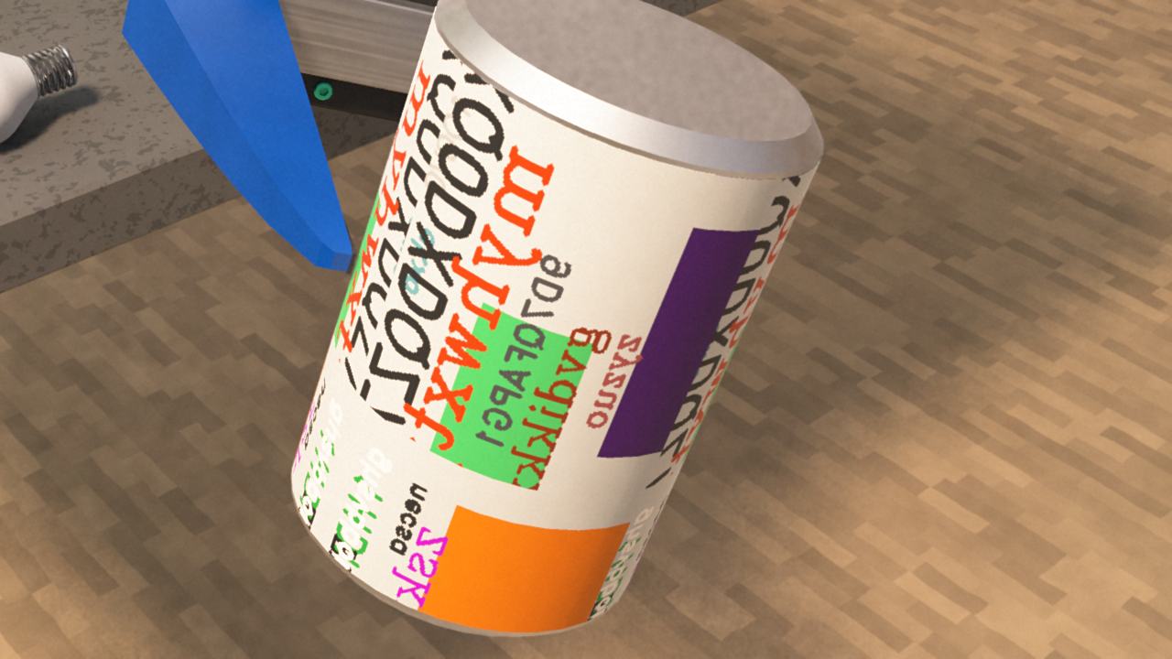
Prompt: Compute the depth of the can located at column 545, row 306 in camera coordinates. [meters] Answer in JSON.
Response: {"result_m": 0.262}

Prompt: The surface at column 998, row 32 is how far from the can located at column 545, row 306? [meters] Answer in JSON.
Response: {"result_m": 2.382}

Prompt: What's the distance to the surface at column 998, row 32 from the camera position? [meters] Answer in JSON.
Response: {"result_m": 2.498}

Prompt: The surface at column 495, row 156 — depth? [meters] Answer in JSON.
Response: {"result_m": 0.255}

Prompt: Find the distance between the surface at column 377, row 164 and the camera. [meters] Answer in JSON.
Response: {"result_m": 2.163}

